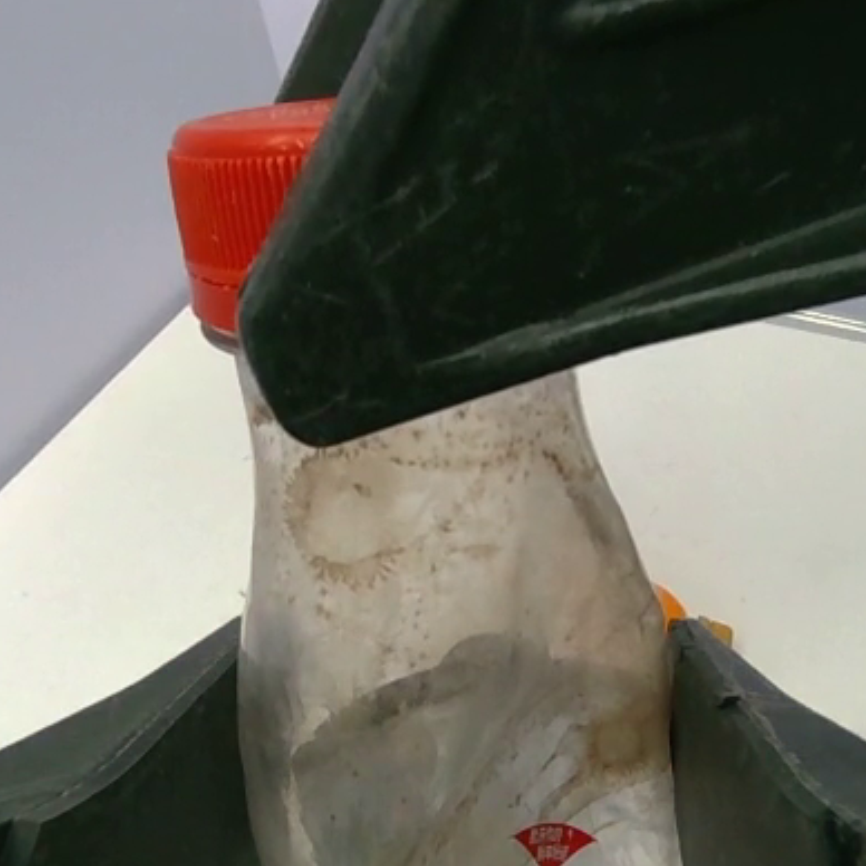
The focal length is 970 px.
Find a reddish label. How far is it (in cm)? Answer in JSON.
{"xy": [552, 838], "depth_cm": 11.4}
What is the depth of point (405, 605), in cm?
9.9
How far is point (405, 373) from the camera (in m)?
0.076
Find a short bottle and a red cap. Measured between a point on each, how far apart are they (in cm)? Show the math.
Short bottle: at (454, 637), depth ≈ 10.1 cm
Red cap: at (235, 157), depth ≈ 8.1 cm
Gap across the image ≈ 4.6 cm
Depth gap = 10.1 - 8.1 = 2.0 cm
Straight-line distance = √(gap across the image² + depth gap²) = √(4.6² + 2.0²) = 5.0 cm
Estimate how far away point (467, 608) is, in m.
0.101
